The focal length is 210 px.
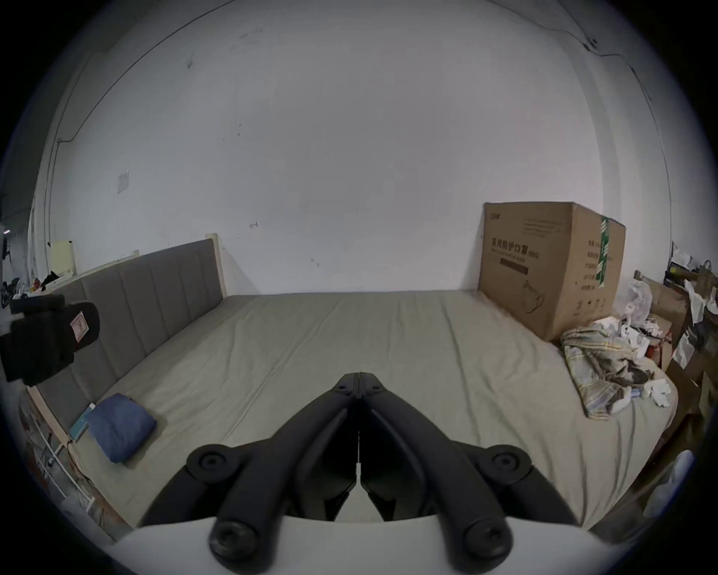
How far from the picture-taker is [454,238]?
1.054m

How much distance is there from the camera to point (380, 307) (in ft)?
3.004

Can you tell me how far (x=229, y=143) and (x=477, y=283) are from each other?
166.0cm

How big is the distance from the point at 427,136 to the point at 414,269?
2.349ft

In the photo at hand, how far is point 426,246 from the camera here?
107.0 cm

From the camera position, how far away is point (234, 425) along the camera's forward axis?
1.108 ft

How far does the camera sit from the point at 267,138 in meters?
0.877

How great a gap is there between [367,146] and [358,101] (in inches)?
10.78

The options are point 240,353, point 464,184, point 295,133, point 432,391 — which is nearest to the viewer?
point 432,391

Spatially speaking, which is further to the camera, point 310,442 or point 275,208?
point 275,208

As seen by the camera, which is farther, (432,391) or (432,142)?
(432,142)

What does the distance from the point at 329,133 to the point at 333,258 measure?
654 millimetres

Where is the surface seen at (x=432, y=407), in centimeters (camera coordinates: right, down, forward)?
(16.0, 26.0, 39.8)

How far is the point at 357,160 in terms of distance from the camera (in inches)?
36.63

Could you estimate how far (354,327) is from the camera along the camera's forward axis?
758mm

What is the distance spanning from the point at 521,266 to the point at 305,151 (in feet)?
3.773

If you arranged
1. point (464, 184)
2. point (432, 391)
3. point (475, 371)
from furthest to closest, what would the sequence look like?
point (464, 184) → point (475, 371) → point (432, 391)

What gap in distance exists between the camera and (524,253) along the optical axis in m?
0.707

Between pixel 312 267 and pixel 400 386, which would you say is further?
pixel 312 267

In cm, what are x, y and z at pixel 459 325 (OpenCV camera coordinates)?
(37.9, 13.9, 73.7)

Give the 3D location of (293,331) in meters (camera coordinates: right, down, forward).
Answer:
(-0.238, 0.156, 0.740)

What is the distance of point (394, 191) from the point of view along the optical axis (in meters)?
0.982

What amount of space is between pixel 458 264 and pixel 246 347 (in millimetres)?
1091
